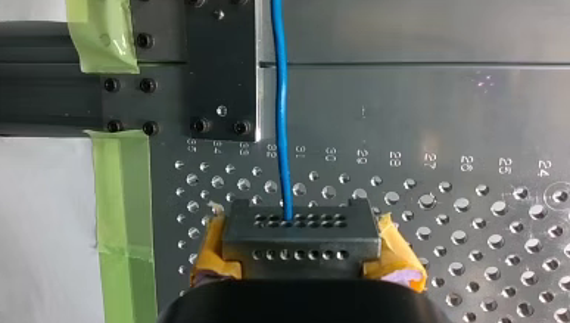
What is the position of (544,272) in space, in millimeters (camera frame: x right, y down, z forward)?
(149, 63, 252)

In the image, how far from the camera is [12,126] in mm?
373

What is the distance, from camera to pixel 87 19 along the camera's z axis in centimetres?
31.2

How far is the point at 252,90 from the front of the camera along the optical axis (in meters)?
0.284

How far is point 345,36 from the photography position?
265 mm

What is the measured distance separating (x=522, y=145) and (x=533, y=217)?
0.042 metres

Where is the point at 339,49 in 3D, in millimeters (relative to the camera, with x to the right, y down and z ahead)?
(33, -67, 267)

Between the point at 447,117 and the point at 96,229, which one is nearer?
the point at 447,117

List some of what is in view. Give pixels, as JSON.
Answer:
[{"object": "blue cable", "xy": [282, 92]}]

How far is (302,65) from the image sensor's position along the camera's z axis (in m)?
0.277

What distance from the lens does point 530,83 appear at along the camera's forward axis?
237mm

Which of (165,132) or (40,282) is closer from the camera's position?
(165,132)

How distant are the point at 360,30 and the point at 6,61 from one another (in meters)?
0.284

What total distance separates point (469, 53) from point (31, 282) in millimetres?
390

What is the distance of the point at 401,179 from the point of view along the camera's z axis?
26.9 cm

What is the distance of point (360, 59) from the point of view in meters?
0.264

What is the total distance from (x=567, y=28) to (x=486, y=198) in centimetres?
9.8
